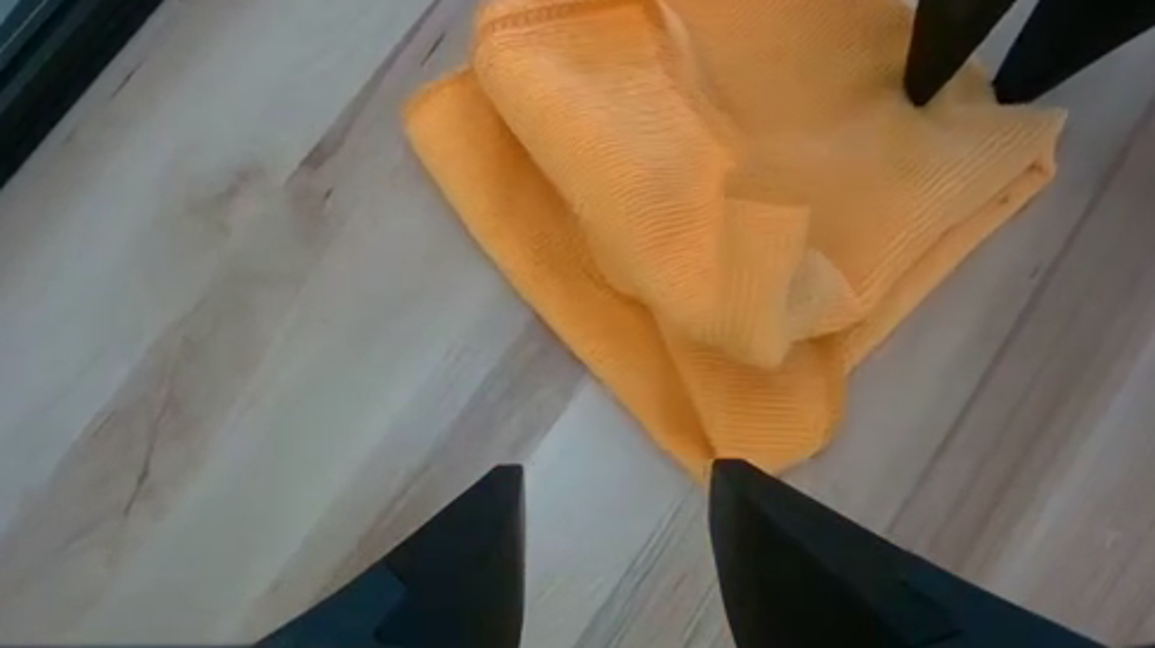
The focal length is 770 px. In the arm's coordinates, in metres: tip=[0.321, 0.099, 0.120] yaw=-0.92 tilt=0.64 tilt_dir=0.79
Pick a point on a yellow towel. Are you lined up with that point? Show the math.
Yellow towel: at (711, 192)
Where the gripper would land if lowered straight down: (620, 546)
Error right in the image ≈ 0.028 m
Error up in the image ≈ 0.095 m
Image right, in the arm's axes = (cos(yaw), sin(yaw)) = (cos(-0.92), sin(-0.92)) = (0.606, -0.796)
Image up, in the arm's axes = (-sin(yaw), cos(yaw)) = (0.796, 0.606)
Move = error right × image right + error up × image up = 0.028 × (0.606, -0.796) + 0.095 × (0.796, 0.606) = (0.093, 0.035) m
New position = tip + move = (0.321, 0.099) + (0.093, 0.035) = (0.414, 0.134) m
Length of the move = √(0.093² + 0.035²) = 0.099 m
Lined up (within 0.02 m)? 0.099 ≥ 0.02, so no
